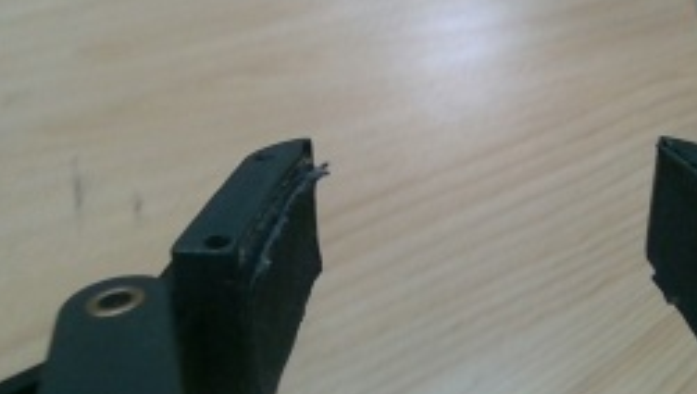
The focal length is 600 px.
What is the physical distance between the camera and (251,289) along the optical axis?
74 mm

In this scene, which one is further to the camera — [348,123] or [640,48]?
[640,48]

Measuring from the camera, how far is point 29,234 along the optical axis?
0.803 ft

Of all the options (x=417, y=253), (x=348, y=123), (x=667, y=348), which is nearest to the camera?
(x=667, y=348)

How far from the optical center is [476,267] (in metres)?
0.22

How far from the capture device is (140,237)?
0.24 metres

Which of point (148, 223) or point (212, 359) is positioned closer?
point (212, 359)

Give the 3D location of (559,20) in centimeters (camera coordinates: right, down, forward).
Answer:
(12.0, -10.0, 32.5)

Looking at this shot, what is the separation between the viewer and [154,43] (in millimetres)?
324

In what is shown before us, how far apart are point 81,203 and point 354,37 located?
155 millimetres

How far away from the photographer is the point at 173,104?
11.45 inches

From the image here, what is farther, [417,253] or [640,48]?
[640,48]

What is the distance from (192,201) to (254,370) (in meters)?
0.18

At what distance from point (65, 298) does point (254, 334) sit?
0.572 feet

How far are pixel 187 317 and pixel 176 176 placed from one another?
0.20m

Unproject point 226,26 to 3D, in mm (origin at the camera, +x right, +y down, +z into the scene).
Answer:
(-66, -93, 332)

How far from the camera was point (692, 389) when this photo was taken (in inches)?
7.34

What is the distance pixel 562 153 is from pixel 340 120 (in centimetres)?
10.1

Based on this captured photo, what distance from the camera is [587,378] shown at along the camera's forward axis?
192 mm

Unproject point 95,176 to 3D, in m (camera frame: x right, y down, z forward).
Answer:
(-0.103, -0.009, 0.263)

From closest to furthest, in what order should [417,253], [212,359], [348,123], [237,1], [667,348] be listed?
[212,359], [667,348], [417,253], [348,123], [237,1]

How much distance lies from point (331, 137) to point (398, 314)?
0.09 m

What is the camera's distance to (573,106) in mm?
277
